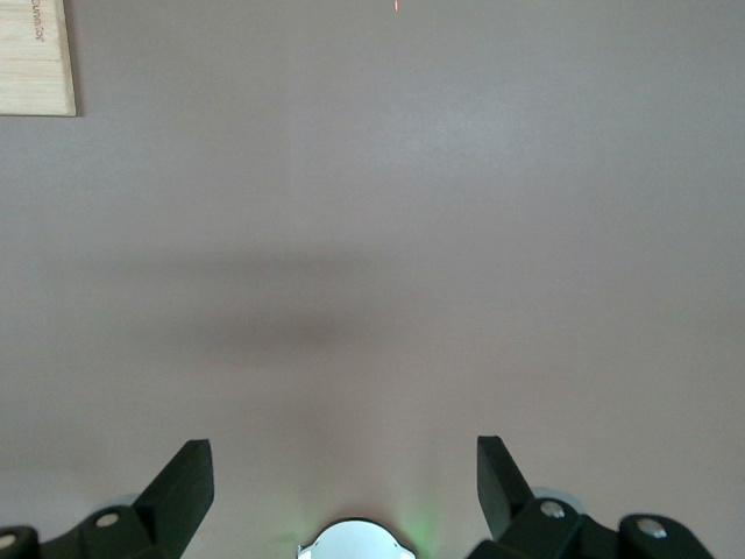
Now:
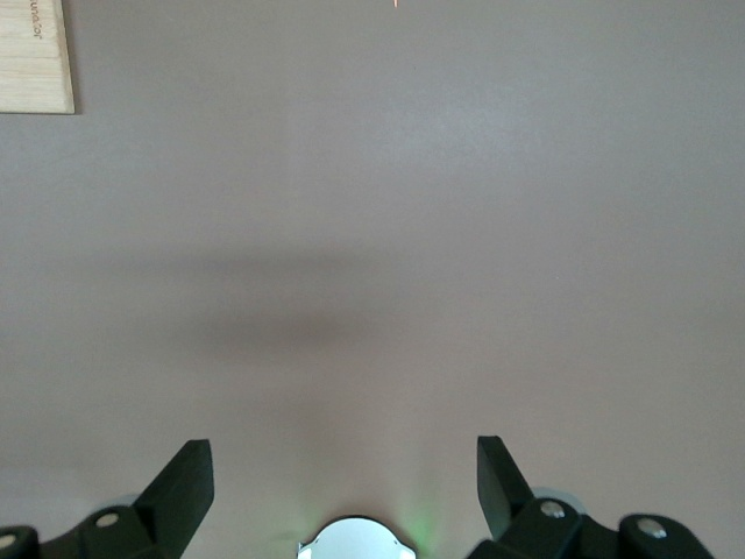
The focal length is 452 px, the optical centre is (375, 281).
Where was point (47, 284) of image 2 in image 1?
[47, 286]
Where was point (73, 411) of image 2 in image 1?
[73, 413]
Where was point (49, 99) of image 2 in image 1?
[50, 101]
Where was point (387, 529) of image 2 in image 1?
[386, 531]
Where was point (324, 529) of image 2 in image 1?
[324, 531]
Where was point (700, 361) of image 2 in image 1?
[700, 364]
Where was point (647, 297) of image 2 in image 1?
[647, 300]
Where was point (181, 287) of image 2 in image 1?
[181, 289]
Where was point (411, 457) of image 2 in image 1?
[411, 459]
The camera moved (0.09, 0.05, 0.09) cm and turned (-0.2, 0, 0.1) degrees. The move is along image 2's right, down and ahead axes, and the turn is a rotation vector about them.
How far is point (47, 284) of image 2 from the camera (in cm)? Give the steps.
Match in image 1: (47, 286)
Lens distortion: small
Corrected for the turn = (47, 286) rotated by (0.2, 0, -0.1) degrees = (47, 285)
Disparity in y = 285 − 284 = 1 px, too small to triangulate
Depth by eye ≈ 63.3 cm
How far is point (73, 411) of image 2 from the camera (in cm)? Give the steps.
Match in image 1: (73, 413)
Lens distortion: small
Corrected for the turn = (73, 413) rotated by (0.2, 0, -0.1) degrees = (74, 412)
Disparity in x = 74 − 73 = 1 px, too small to triangulate
Depth by eye ≈ 67.7 cm
